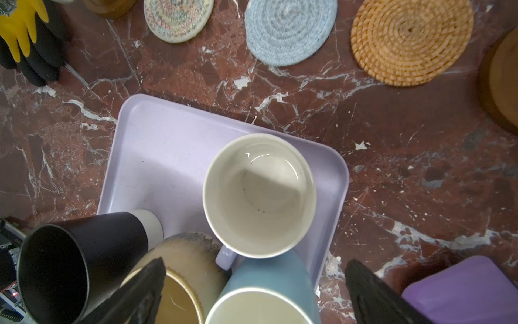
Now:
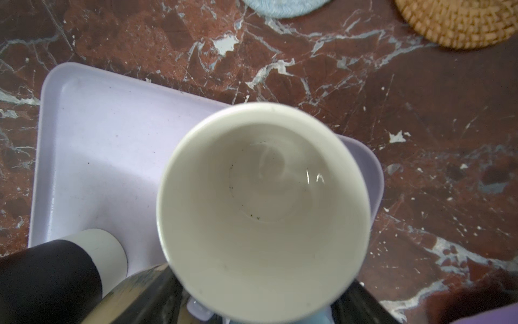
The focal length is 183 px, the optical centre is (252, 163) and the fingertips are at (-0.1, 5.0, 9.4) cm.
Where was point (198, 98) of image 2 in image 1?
[222, 118]
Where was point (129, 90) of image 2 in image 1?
[176, 111]
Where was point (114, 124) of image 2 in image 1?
[163, 134]
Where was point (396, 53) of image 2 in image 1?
[357, 89]
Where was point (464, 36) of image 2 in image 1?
[401, 78]
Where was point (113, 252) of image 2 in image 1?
[155, 225]
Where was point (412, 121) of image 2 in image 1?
[371, 134]
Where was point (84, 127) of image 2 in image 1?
[142, 137]
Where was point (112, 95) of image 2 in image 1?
[164, 115]
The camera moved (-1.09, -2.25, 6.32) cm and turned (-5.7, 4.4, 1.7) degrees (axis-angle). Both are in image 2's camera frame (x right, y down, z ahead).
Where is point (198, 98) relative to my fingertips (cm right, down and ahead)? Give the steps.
Same point in image 1: (222, 118)
Lens distortion: small
Without the rotation = (222, 118) rotated by (5.7, -4.4, -1.7) degrees = (205, 98)
Shift in x = 205 − 198 = 7 px, too small to triangulate
Estimated depth ≈ 14.9 cm
Right of the camera ≈ -4.4 cm
Down from the camera ≈ -4.9 cm
From the fingertips = (right, down, depth) − fingertips = (-4.4, -4.9, 14.9) − (-0.1, 5.0, 9.4) = (-4.3, -9.9, 5.5) cm
Between the fingers? no
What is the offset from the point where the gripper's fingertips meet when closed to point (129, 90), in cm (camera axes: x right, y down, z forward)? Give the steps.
Same point in image 1: (176, 111)
Lens distortion: small
Without the rotation = (176, 111) rotated by (5.7, -4.4, -1.7) degrees = (154, 91)
Shift in x = 154 − 129 = 25 px
Pixels from centre = 154 − 252 = -98 px
Depth = (focal length × move right − pixels from centre × move ahead) / shift = (183 × (-1.09) − (-98) × 6.32) / 25 = (-199.47 − (-619.36)) / 25 = 419.89 / 25 = 16.8 cm
Right of the camera ≈ -11.3 cm
Down from the camera ≈ -6.3 cm
From the fingertips = (right, down, depth) − fingertips = (-11.3, -6.3, 16.8) − (-0.1, 5.0, 9.4) = (-11.2, -11.3, 7.4) cm
Between the fingers? no
